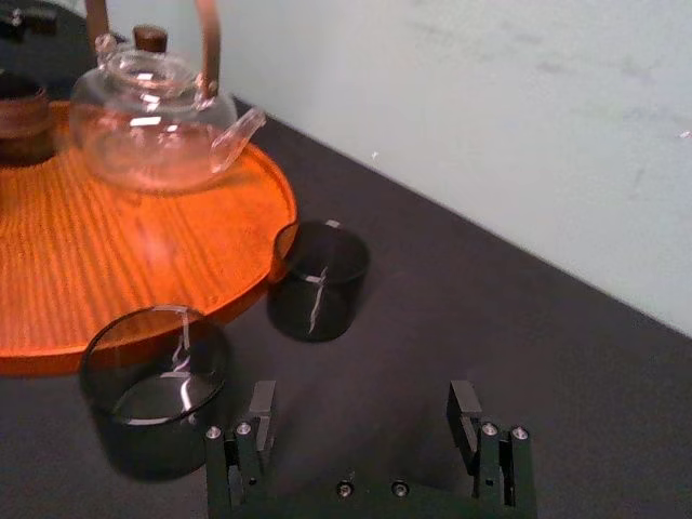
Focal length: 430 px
If I'm looking through this camera, how far away is pixel <635, 210>? Round it.

39 centimetres

depth from camera for pixel <346, 368>
Round it.

28 centimetres

How far into the scene is pixel <141, 436>, counting from the camera? Round it.

18 centimetres

How far away does pixel <114, 20> sit from the point where this was shot? Round it.

70 centimetres

Compute the depth of pixel <631, 491> in camera coordinates. Round it.

26 centimetres

Now find how far pixel <573, 51> is from pixel <635, 210>. Round it.

15 centimetres

How far is pixel <573, 51> from where the picture was taken? Round it.

36 centimetres

the camera and pixel <569, 146> less than 90 centimetres apart?

yes

